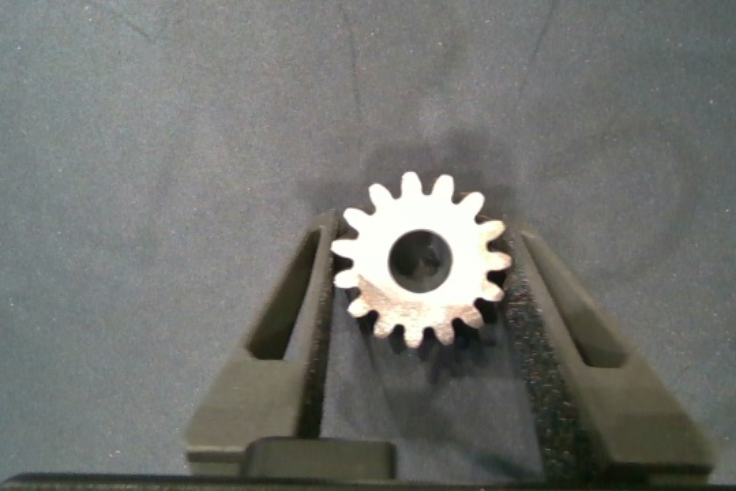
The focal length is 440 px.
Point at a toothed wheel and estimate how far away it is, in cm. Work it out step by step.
Location: (424, 259)
Edge pixels: (411, 172), (429, 327)
Size in pixels = sqrt((429 - 411)^2 + (327 - 172)^2) = 156 px
Physical size: about 4.0 cm
Distance from the camera = focal length * physical size / size in pixels = 440 * 4.0 / 156 = 11.3 cm
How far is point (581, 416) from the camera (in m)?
0.070
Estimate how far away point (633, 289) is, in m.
0.131
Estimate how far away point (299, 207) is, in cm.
13.2
